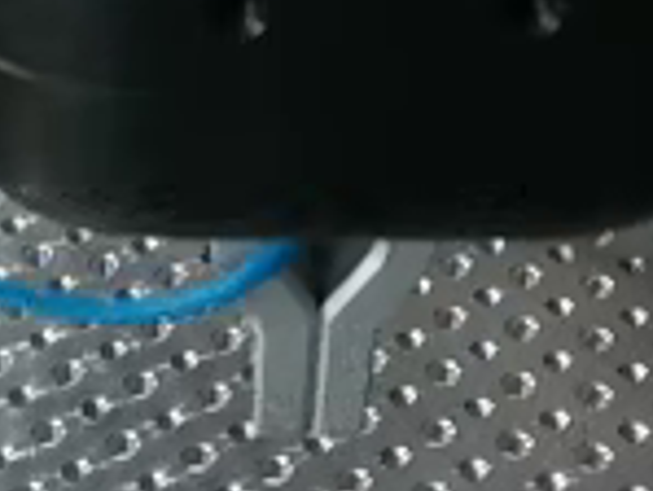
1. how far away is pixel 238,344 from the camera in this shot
36.8 centimeters
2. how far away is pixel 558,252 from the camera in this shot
39.9 centimeters
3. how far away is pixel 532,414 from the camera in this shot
35.6 centimeters
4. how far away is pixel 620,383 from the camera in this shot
36.5 centimeters
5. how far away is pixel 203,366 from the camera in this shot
35.8 centimeters
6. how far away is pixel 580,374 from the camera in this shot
36.6 centimeters
